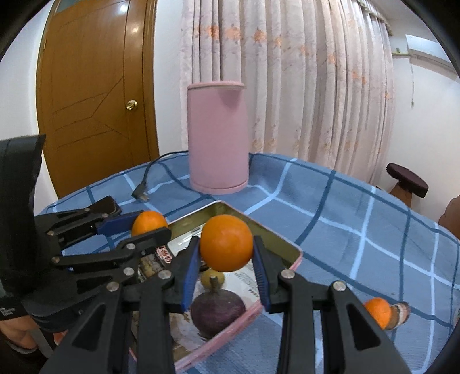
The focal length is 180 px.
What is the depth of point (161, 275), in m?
0.077
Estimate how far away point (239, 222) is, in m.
0.113
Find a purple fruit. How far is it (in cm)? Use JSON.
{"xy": [214, 309], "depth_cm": 12.4}
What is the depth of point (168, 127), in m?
0.950
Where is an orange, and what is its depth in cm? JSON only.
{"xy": [226, 242], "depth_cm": 10.2}
